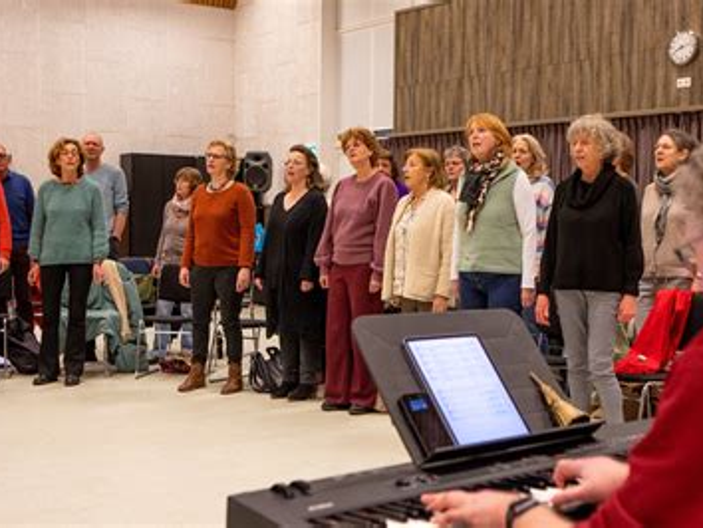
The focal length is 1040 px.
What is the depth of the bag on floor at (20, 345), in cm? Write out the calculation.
Edge pixels: (20, 318), (20, 373)
True size ≈ 36.2 cm
Size in the image = 373 - 318 = 55 px
Distance from the camera = focal length × true size / size in the image = 1040 × 36.2 / 55 = 684.5 cm
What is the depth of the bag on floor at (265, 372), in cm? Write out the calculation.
Edge pixels: (268, 346), (268, 393)
True size ≈ 27.9 cm
Size in the image = 393 - 346 = 47 px
Distance from the camera = focal length × true size / size in the image = 1040 × 27.9 / 47 = 617.4 cm
